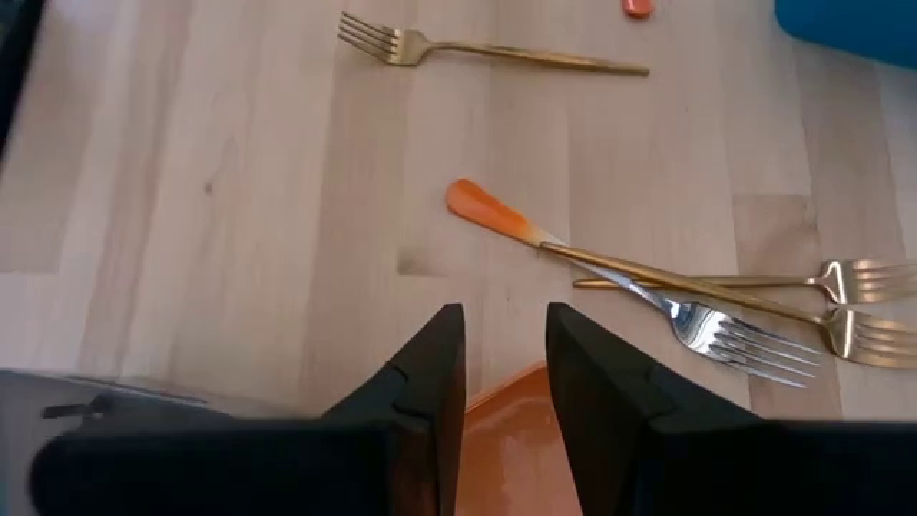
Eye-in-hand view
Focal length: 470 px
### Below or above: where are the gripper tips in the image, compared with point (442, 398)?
The gripper tips appear above point (442, 398) in the image.

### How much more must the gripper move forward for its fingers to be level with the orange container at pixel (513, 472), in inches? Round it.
Measured along the approach axis, the fingertips are short of the orange container at pixel (513, 472) by 3 in.

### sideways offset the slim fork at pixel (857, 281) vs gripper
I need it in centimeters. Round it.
The side offset from the fingertips to the slim fork at pixel (857, 281) works out to 21 cm to the right.

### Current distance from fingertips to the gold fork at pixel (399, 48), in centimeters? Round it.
Distance from the claw tips to the gold fork at pixel (399, 48) is estimated at 23 cm.

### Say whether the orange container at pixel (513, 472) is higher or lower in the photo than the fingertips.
The orange container at pixel (513, 472) is lower in the photo.

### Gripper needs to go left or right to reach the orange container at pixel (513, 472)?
To line up with the orange container at pixel (513, 472), the gripper must shift right.

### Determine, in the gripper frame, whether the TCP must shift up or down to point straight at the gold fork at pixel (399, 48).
For pointing at the gold fork at pixel (399, 48), the required vertical shift in the tool frame is up.

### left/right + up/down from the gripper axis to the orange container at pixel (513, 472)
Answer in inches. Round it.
To line the gripper up with the orange container at pixel (513, 472) in its own frame, it should move 1 in to the right and 5 in down.

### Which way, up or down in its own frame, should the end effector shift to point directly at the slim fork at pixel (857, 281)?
For pointing at the slim fork at pixel (857, 281), the required vertical shift in the gripper frame is down.

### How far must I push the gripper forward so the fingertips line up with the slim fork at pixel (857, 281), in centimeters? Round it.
For the fingertips to be even with the slim fork at pixel (857, 281), the arm must advance 14 cm.

